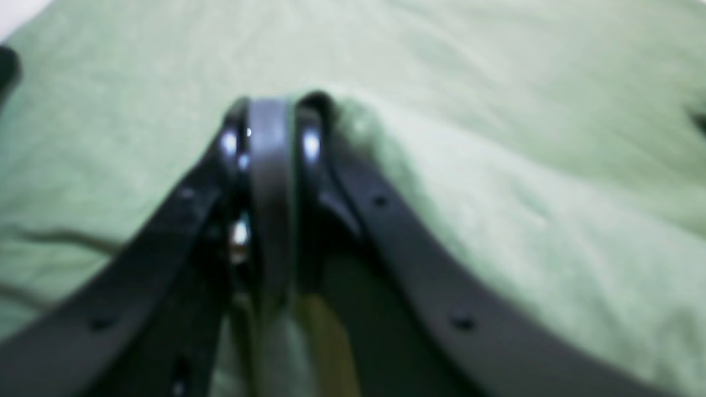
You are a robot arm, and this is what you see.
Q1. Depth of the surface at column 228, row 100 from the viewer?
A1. 24.7 centimetres.

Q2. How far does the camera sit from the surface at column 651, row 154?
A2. 25.2 centimetres.

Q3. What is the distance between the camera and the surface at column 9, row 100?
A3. 23.9 centimetres.

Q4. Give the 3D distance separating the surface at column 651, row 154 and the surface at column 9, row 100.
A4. 34.9 centimetres.

